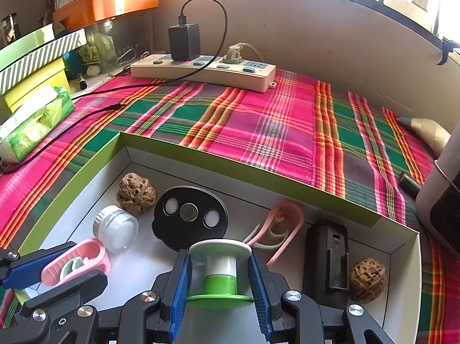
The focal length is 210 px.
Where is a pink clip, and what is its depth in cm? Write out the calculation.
Pixel: (285, 209)
Edges: (265, 220), (290, 241)
Size in the image = √((290 − 265)² + (241 − 220)²) = 33 px
Actual size ≈ 2.0 cm
Depth = focal length × actual size / size in the image = 210 × 2.0 / 33 = 12.7 cm
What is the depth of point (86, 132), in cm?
22.2
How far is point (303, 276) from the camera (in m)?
0.119
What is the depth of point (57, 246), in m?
0.105
